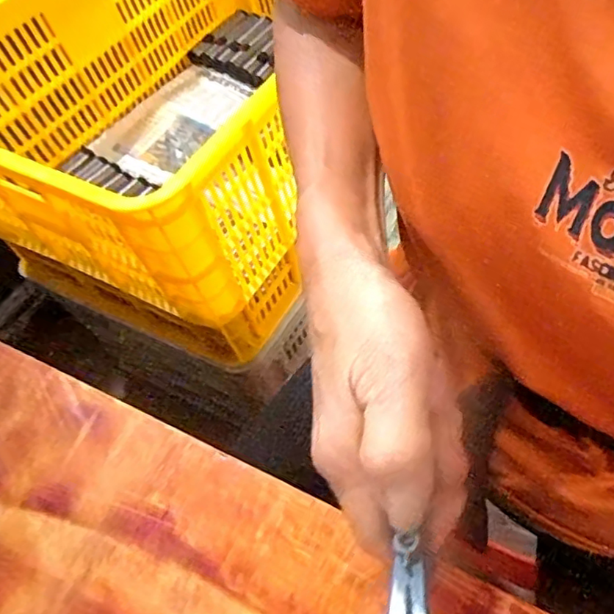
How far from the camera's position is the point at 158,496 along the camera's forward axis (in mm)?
312

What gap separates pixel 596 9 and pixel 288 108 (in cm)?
19.3

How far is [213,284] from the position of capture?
63.6 cm

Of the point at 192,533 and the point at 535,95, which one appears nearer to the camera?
the point at 535,95

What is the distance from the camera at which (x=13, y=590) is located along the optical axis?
30.0 cm

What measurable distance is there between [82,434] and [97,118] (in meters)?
0.697

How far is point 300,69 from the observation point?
12.41 inches

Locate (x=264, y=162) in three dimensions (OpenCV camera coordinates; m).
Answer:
(-0.040, -0.161, 0.634)

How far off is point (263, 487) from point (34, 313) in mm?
601

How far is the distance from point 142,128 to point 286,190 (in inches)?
14.24

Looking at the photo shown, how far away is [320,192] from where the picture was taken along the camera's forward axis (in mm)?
264

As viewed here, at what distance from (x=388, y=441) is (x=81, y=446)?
209mm

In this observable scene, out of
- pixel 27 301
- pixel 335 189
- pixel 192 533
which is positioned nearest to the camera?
pixel 335 189

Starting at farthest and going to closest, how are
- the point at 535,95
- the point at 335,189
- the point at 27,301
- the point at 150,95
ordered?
the point at 150,95, the point at 27,301, the point at 335,189, the point at 535,95

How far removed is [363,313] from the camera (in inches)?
8.67

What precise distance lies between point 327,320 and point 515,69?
0.120 meters

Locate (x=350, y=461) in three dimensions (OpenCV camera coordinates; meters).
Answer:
(0.018, 0.056, 0.206)

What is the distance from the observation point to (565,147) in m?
0.181

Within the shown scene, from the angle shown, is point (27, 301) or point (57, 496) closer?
point (57, 496)

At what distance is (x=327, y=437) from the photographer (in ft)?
0.702

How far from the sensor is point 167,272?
0.619 m

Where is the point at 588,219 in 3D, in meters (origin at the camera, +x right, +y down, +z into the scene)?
(0.100, -0.031, 0.182)

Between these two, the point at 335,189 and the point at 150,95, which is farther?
the point at 150,95
